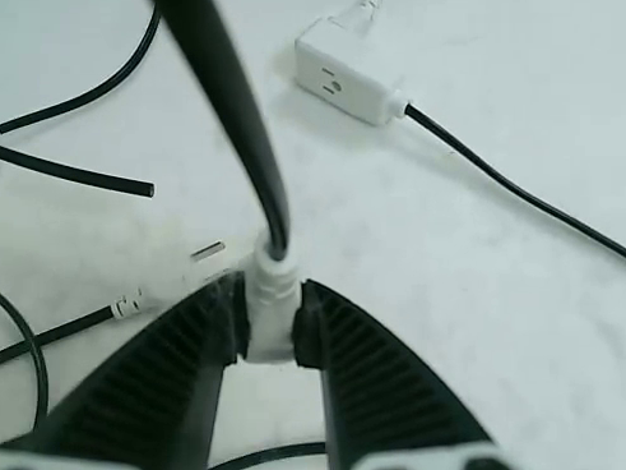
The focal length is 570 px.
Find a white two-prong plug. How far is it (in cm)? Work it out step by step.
Position in the image: (273, 275)
Endpoints: (246, 297), (302, 295)
Size in the image = √((302 − 246)² + (297 − 295)²) = 56 px
Real size ≈ 1.2 cm
Distance from the camera = focal length × real size / size in the image = 570 × 1.2 / 56 = 12.2 cm
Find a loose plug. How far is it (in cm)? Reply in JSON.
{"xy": [167, 279], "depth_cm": 24.2}
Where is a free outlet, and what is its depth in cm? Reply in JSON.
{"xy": [347, 83], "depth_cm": 24.6}
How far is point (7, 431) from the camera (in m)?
0.23
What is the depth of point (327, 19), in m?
0.25
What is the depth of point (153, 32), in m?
0.30
